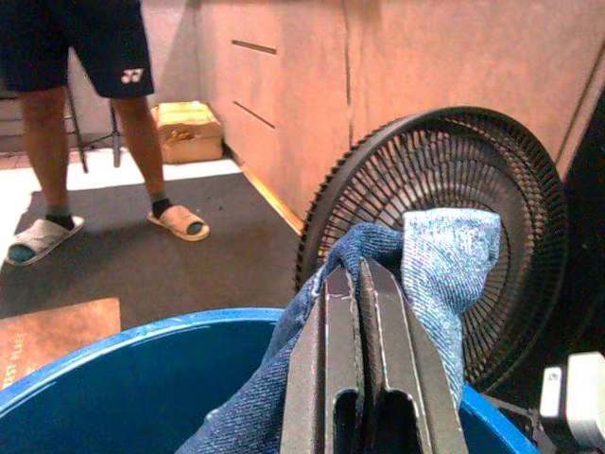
Given the surface at 550,219 and the surface at 52,349, return the one farther from the camera. Reply in plain English.

In terms of distance to the camera, between the surface at 550,219 and the surface at 52,349 the larger belongs to the surface at 52,349.

Answer this for the image: the surface at 445,125 closer to the camera than the surface at 55,43? Answer yes or no.

yes

how far away is the surface at 491,22 from the camera in this shot
Report lengths in centimetres. No need to be exact. Reply in plain English.

The surface at 491,22 appears at a camera distance of 56 cm.

Distance from the surface at 165,227 to the surface at 52,349? Report lengths in centimetres. No need to be exact. Reply in plain English.

Measured point to point, the surface at 52,349 and the surface at 165,227 are 50 cm apart.

Distance, the surface at 55,43 to the surface at 491,22? Report lengths in centimetres. No need to be exact. Reply in plain English.

Taking depth into account, the surface at 55,43 and the surface at 491,22 are 99 cm apart.

